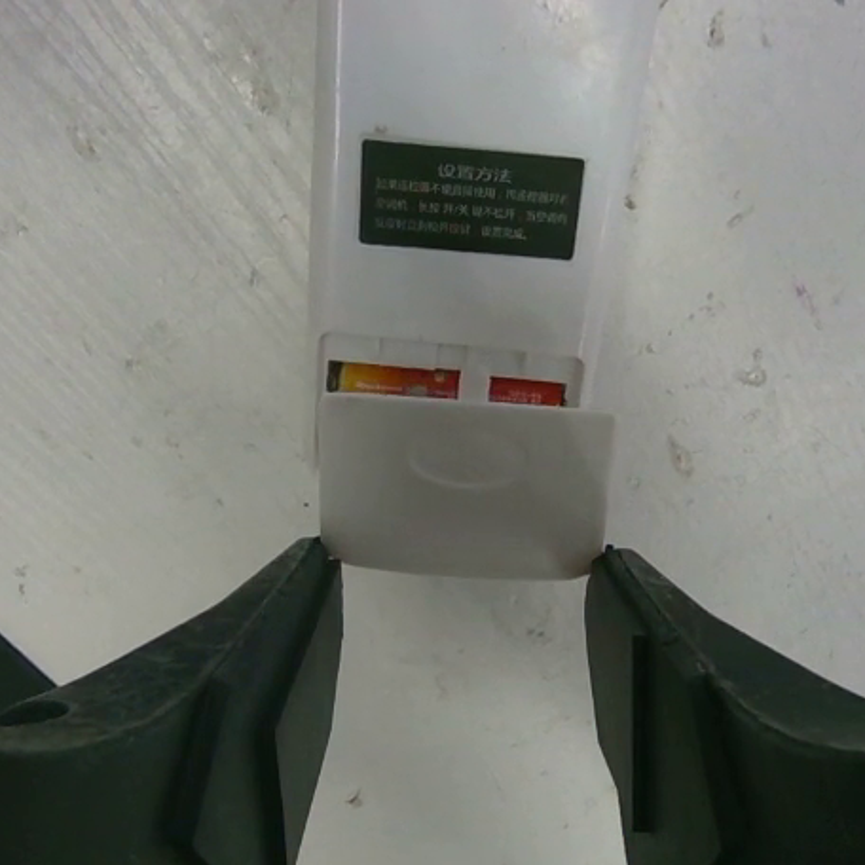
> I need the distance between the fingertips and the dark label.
2.4in
